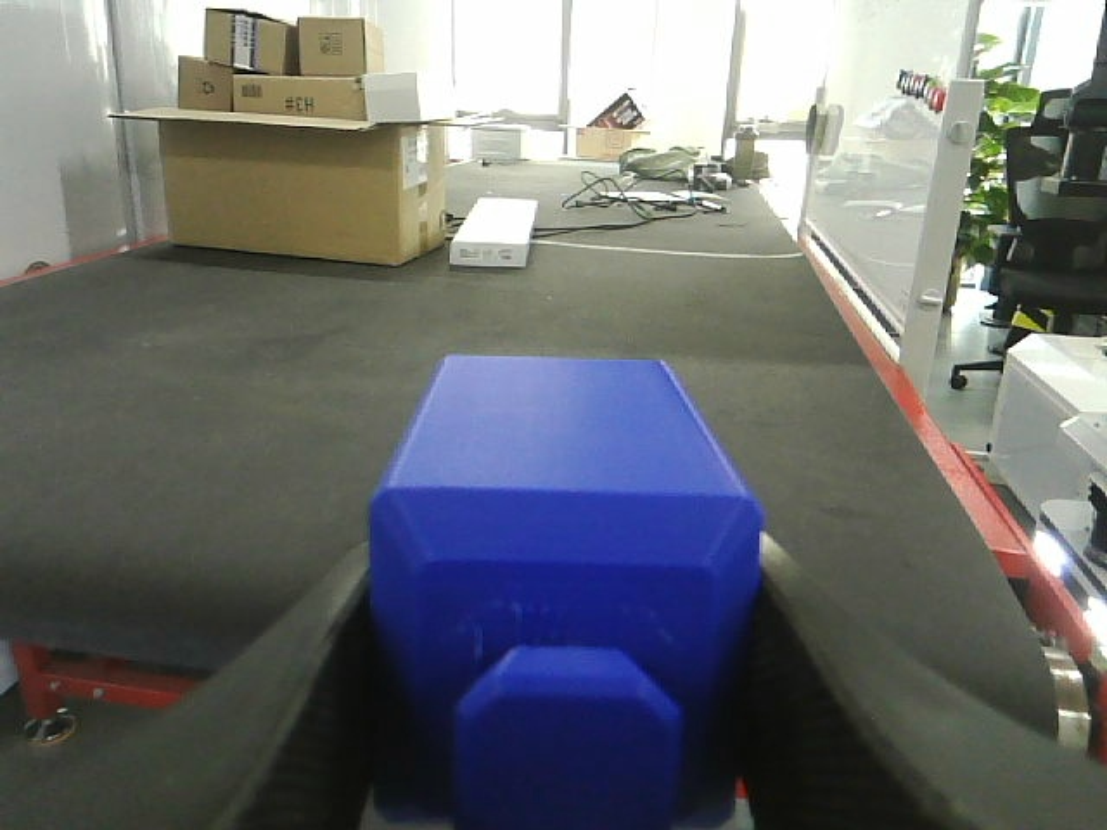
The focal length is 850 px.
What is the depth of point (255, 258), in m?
1.554
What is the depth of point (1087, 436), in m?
1.614
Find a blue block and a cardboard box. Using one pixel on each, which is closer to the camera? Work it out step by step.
Blue block: pixel (554, 469), depth ≈ 10.4 cm
Cardboard box: pixel (284, 182), depth ≈ 151.6 cm
Depths: 10.4 < 151.6
Closer to the camera: blue block
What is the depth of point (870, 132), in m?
1.496
